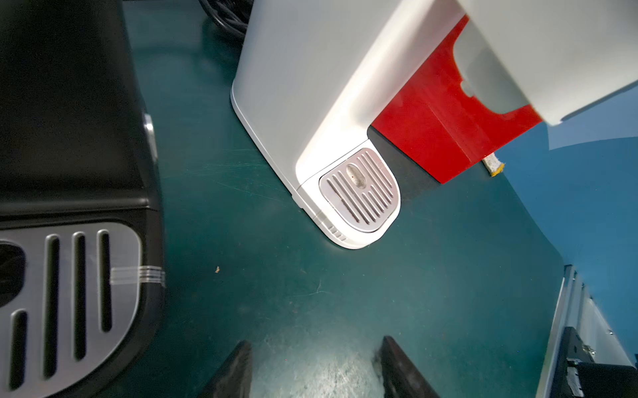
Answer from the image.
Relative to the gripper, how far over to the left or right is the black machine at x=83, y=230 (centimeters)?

11.6 cm left.

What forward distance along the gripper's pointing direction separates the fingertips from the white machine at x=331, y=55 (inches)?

Close to 3.4 in.

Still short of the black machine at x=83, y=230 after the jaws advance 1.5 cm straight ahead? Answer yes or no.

Yes

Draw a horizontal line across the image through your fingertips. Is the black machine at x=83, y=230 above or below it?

The black machine at x=83, y=230 appears above the fingertips in the image.

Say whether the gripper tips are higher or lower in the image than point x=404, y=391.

In the image, the gripper tips appear higher than point x=404, y=391.

